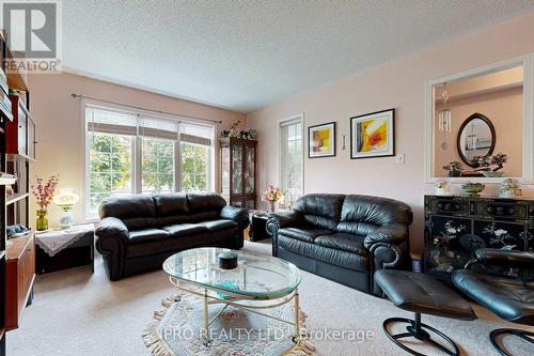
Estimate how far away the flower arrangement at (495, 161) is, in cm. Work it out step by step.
Edges: (478, 166), (508, 160)
Real size ≈ 33.8 cm
Size in the image = √((508 − 478)² + (166 − 160)²) = 31 px
Focal length ≈ 240 px
Depth = focal length × real size / size in the image = 240 × 33.8 / 31 = 261.7 cm
